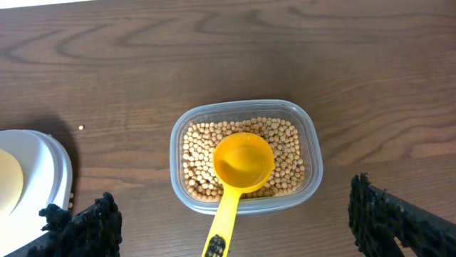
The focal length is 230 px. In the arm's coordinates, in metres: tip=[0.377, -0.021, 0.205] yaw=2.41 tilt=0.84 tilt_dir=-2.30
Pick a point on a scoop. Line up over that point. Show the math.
Scoop: pixel (243, 160)
Going straight down, the gripper lands at: (226, 220)
Offset right in the picture ≈ 0.018 m
Offset up in the picture ≈ 0.063 m
Picture right, in the arm's axes = (cos(yaw), sin(yaw)) = (cos(2.41), sin(2.41)) = (-0.744, 0.668)
Picture up, in the arm's axes = (-sin(yaw), cos(yaw)) = (-0.668, -0.744)
Move = offset right × picture right + offset up × picture up = 0.018 × (-0.744, 0.668) + 0.063 × (-0.668, -0.744) = (-0.055, -0.035) m
Target = tip + move = (0.377, -0.021) + (-0.055, -0.035) = (0.322, -0.056) m
Length of the move = √((-0.055)² + (-0.035)²) = 0.065 m
Lined up before moving (within 0.02 m)? 0.065 ≥ 0.02, so no
